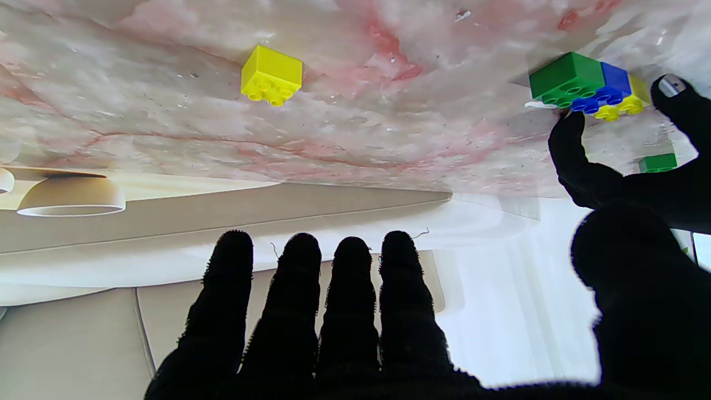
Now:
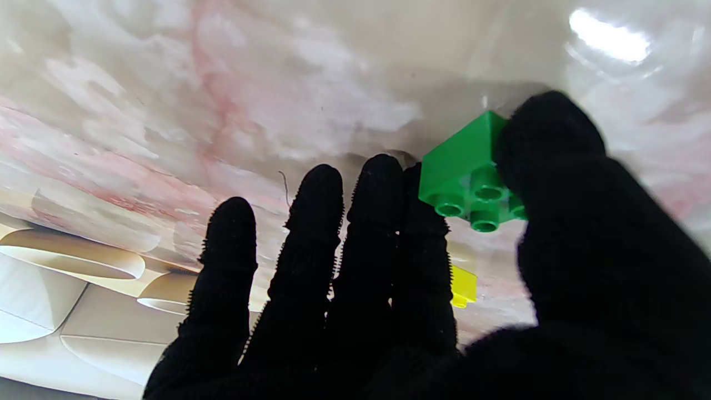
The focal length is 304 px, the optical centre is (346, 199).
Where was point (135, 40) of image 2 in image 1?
out of view
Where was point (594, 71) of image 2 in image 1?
out of view
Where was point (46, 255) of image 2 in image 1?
out of view
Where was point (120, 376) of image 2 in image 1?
[22, 284]
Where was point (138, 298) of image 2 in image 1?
[15, 210]
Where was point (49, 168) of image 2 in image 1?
out of view
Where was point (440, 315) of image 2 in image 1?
on the gripper
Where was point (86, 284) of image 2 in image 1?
out of view
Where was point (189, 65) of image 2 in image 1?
out of view
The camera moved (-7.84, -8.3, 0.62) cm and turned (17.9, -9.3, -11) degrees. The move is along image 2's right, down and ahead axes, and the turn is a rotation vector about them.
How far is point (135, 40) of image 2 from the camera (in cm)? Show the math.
Same point in image 1: out of view, so can't triangulate
Depth ≈ 10.4 cm
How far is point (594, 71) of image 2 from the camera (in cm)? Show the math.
Same point in image 1: out of view, so can't triangulate
Depth ≈ 7.6 cm
